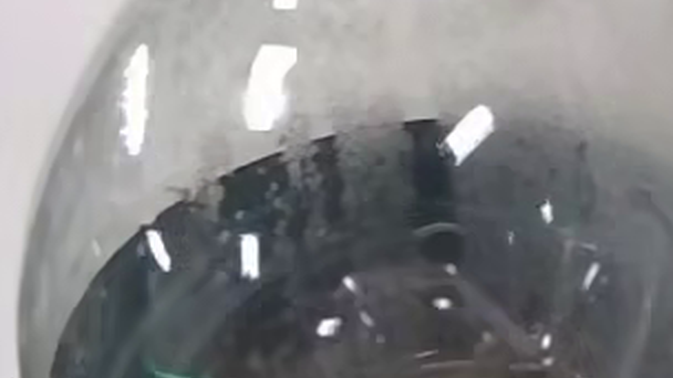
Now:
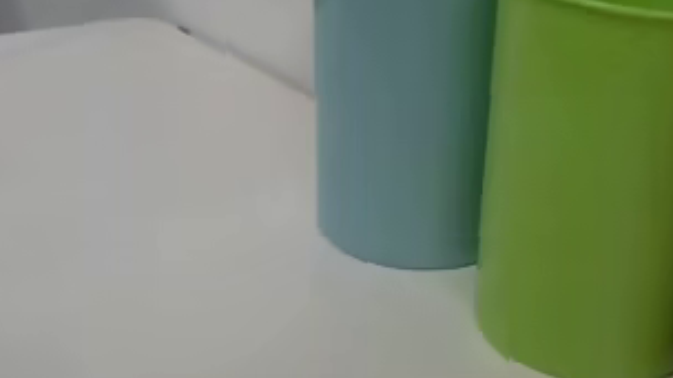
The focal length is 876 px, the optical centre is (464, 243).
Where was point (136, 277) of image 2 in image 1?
out of view
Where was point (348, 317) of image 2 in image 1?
out of view
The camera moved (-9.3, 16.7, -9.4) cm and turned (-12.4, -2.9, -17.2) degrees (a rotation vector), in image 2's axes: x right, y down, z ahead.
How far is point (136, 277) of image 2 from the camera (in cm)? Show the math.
In image 1: out of view, so can't triangulate
Depth by eye ≈ 57.6 cm
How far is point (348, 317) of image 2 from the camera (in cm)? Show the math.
In image 1: out of view, so can't triangulate
Depth by eye ≈ 55.8 cm
